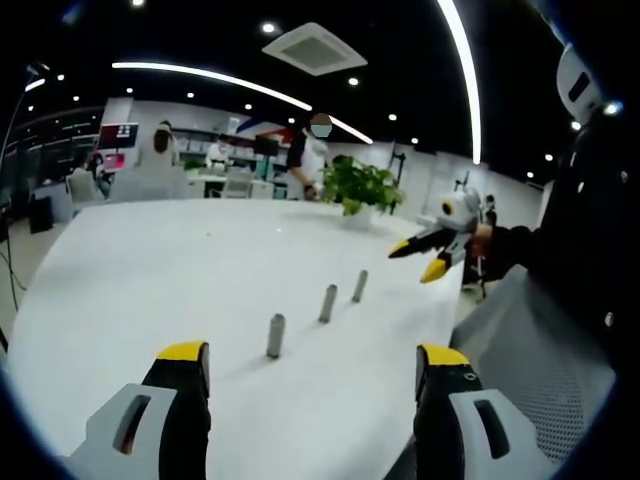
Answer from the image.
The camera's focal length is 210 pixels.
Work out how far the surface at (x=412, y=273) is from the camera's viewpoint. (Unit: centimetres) It's roughly 56.7 centimetres from the lens.
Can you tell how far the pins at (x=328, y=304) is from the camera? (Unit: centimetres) Its depth is about 28.0 centimetres.
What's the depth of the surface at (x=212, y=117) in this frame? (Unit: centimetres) It's roughly 416.2 centimetres from the lens.
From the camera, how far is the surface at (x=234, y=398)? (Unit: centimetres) Approximately 14.7 centimetres.
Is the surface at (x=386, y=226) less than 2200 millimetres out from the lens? Yes.
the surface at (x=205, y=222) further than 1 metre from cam No.
